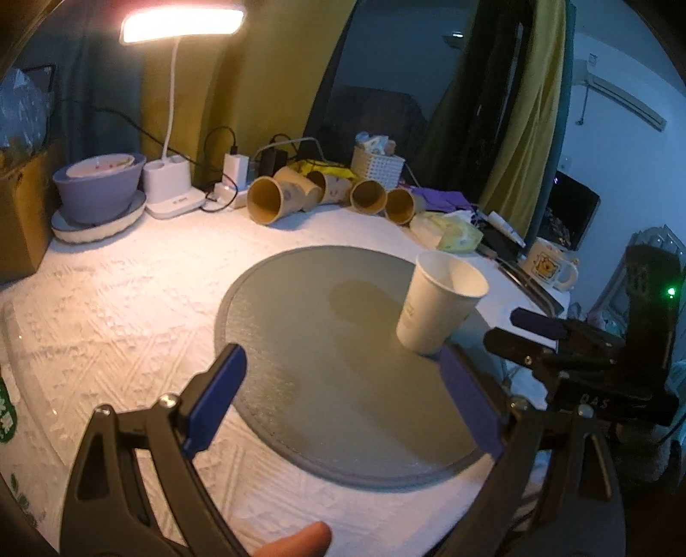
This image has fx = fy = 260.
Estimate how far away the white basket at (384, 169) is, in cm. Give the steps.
Physical size ≈ 12.1 cm
Opposite edges: (351, 163), (401, 175)
Apparent size = √((401 - 351)² + (175 - 163)²) = 51 px
Depth = focal length × physical size / apparent size = 260 × 12.1 / 51 = 61.7 cm
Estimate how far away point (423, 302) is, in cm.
20.9
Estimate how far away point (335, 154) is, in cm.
66.2
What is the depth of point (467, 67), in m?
0.802
